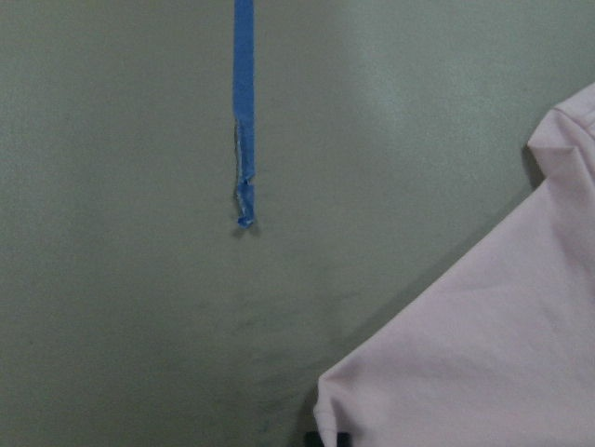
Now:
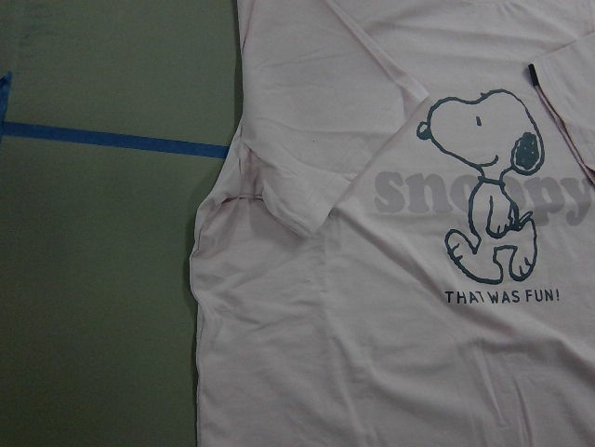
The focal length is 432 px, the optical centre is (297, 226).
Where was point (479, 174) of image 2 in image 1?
out of view
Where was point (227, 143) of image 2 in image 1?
out of view
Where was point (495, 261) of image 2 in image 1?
out of view
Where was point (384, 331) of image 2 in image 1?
out of view
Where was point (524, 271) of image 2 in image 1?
out of view
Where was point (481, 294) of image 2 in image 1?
out of view
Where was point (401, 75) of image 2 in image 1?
out of view
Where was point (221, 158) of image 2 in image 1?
out of view
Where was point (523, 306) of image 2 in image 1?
out of view
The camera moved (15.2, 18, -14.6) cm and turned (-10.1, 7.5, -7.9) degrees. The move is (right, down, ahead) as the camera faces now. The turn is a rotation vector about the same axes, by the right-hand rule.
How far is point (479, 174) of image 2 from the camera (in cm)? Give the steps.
Match in image 1: out of view, so can't triangulate
Depth ~ 37.5 cm
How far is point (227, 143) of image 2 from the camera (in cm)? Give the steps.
Match in image 1: out of view, so can't triangulate
Depth ~ 33.4 cm
